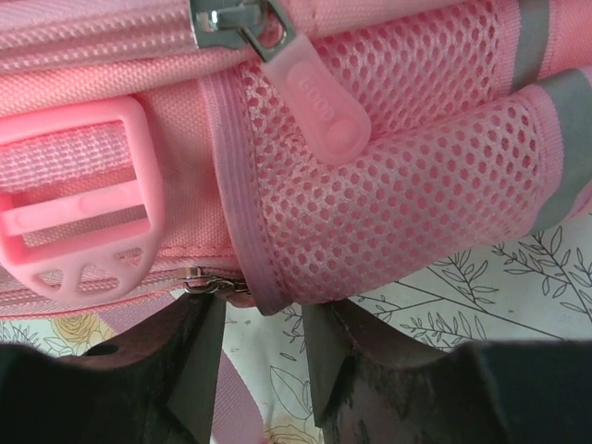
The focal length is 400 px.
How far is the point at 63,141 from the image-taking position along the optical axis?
7.4 centimetres

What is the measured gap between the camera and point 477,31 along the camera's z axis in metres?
0.090

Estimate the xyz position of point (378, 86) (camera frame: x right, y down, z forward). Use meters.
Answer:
(0.018, -0.029, 0.088)

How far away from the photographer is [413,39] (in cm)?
8.7

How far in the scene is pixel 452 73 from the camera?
0.091 metres

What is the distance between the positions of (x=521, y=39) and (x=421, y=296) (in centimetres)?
9.8

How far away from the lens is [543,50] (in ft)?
0.313

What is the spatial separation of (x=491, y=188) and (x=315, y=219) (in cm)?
4.1

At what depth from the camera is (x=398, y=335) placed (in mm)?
86

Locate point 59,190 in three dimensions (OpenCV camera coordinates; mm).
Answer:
(-48, -6, 77)

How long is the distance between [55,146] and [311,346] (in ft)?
0.296

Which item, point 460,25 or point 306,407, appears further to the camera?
point 306,407

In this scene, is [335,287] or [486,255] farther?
[486,255]

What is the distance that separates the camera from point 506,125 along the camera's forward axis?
9.3cm

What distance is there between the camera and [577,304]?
0.473 feet

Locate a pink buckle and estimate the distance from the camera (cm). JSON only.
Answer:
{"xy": [67, 199], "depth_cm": 7.4}

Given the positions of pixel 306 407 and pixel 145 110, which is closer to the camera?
pixel 145 110
